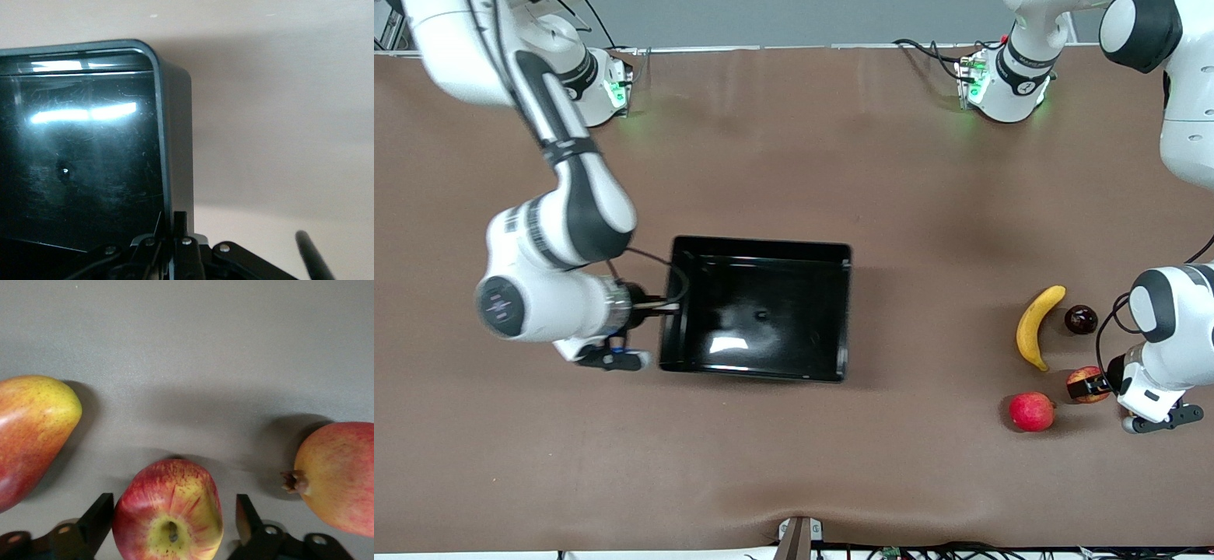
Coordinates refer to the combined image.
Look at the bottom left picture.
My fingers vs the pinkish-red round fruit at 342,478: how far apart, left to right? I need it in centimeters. 9.9 right
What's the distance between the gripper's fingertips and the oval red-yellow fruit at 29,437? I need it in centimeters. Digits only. 10.6
